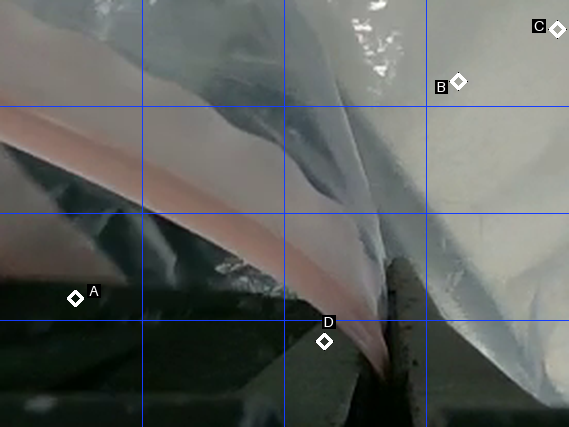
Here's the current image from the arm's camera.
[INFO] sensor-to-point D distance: 97 millimeters.
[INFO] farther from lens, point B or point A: Point B.
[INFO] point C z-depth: 326 millimeters.
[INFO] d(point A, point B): 254 millimeters.
